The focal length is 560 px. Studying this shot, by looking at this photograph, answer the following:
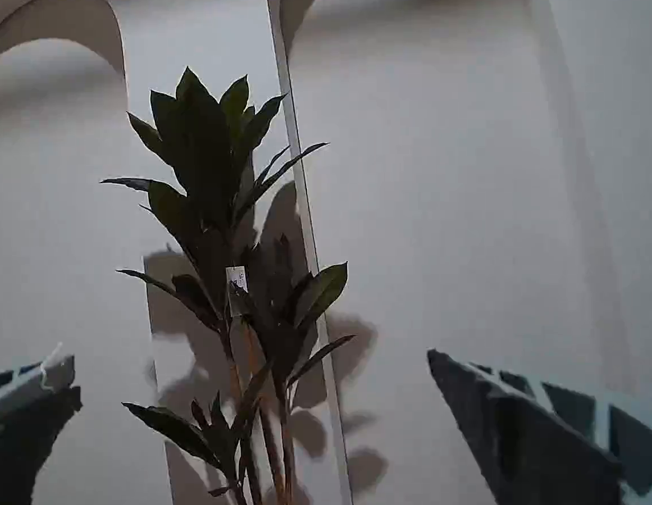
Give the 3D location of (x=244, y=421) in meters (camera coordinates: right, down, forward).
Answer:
(-0.189, 0.406, 1.321)

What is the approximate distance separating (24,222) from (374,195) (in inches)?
48.71

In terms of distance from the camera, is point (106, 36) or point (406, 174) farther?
point (106, 36)

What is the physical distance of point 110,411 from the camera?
1.783 metres

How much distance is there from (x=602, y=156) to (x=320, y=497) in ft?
3.925

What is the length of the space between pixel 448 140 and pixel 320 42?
0.525m

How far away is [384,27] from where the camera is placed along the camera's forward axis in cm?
174.3

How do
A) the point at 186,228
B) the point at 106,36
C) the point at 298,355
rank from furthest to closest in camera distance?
the point at 106,36 > the point at 298,355 > the point at 186,228

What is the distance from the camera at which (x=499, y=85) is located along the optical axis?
1.693m

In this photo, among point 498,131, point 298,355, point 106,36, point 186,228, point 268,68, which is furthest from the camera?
point 106,36

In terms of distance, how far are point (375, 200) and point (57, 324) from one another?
1159 millimetres

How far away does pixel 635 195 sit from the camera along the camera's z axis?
4.769 feet

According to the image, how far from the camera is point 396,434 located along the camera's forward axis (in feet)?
5.570

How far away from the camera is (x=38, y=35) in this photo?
1882 mm

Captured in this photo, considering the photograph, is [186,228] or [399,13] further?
[399,13]

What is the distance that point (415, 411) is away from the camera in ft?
5.557

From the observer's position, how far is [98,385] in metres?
1.792

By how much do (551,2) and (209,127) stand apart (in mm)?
1018

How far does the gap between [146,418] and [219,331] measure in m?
0.285

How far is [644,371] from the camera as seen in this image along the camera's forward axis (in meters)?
1.436

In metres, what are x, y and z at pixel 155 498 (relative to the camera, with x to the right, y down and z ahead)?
(-0.540, 0.804, 1.749)

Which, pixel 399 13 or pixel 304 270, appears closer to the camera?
pixel 304 270

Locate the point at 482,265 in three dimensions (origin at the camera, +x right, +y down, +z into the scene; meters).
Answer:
(0.468, 0.042, 1.682)
